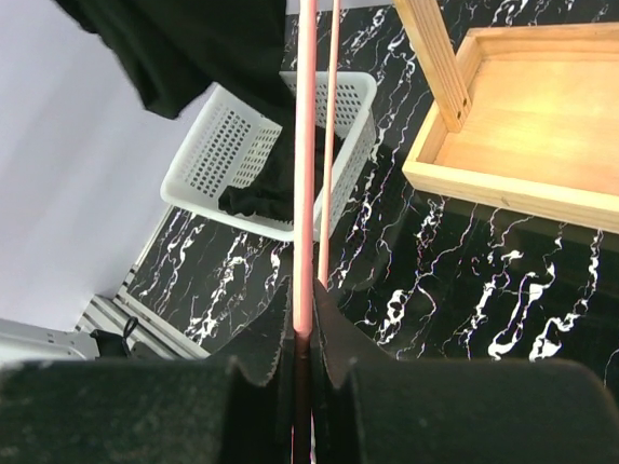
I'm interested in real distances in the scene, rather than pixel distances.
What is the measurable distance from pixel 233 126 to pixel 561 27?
1.766ft

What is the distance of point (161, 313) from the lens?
0.759 metres

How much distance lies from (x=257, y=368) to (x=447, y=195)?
1.742ft

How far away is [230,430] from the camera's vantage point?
34 mm

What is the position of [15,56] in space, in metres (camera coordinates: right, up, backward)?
(-0.481, 0.287, -0.680)

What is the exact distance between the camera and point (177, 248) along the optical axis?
812mm

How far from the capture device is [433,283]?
52.4cm

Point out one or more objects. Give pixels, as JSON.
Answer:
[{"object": "pink rod", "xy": [304, 161]}]

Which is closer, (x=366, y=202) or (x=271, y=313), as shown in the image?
(x=271, y=313)

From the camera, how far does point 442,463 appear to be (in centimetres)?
2.9

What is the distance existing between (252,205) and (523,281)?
0.373 metres

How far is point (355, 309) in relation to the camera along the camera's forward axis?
1.854 ft

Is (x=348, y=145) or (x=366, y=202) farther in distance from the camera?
(x=366, y=202)

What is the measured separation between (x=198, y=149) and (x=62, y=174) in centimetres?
26.5

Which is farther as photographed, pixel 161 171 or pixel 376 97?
pixel 161 171

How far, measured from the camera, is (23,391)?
3.2 centimetres

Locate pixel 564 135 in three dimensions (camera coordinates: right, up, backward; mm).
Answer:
(309, 117, -509)

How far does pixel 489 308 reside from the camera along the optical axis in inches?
18.84
